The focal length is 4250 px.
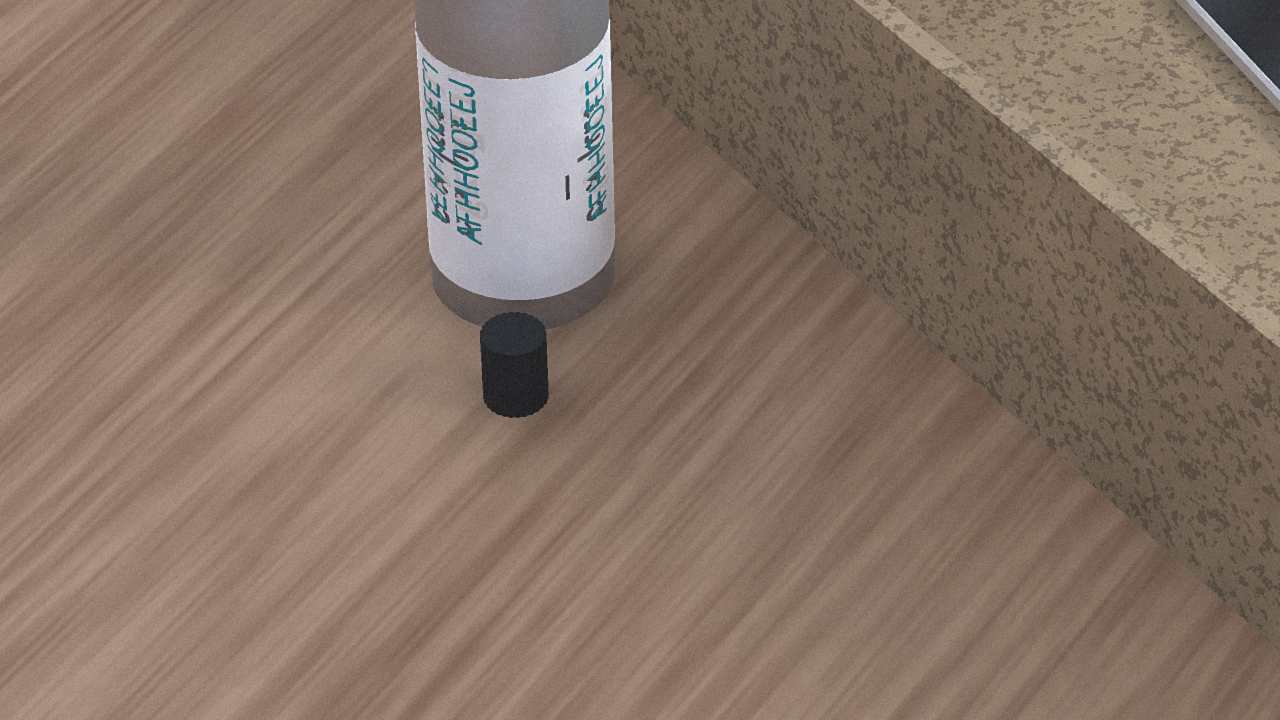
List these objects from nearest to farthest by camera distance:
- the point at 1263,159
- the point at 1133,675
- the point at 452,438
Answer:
the point at 1133,675
the point at 452,438
the point at 1263,159

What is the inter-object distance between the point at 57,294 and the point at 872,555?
31.6 centimetres

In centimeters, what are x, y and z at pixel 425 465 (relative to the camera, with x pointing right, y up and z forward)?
(-7.3, -3.6, 144.9)

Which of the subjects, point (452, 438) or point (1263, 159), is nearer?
point (452, 438)

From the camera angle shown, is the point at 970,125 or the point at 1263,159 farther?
the point at 1263,159

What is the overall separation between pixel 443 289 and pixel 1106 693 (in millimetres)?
292

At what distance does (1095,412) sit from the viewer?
141.6cm

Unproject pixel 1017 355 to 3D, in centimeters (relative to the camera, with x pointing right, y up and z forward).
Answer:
(12.8, 0.2, 144.4)

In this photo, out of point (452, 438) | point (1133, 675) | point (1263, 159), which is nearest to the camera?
point (1133, 675)

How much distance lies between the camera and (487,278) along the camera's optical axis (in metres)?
1.49

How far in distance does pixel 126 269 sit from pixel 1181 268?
1.322 ft

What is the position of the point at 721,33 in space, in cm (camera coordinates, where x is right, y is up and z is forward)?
(2.9, 11.7, 153.1)

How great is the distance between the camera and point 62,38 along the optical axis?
162.9 cm

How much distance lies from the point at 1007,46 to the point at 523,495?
299 mm

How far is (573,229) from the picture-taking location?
147.5 centimetres

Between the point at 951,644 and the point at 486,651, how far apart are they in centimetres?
15.1

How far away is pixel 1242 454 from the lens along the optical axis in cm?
134.9

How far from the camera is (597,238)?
1.49m

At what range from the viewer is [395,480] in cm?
144.3

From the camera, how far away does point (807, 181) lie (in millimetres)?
1521

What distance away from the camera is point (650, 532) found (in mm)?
1423

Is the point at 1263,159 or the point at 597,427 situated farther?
the point at 1263,159

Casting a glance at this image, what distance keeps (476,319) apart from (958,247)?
0.18m
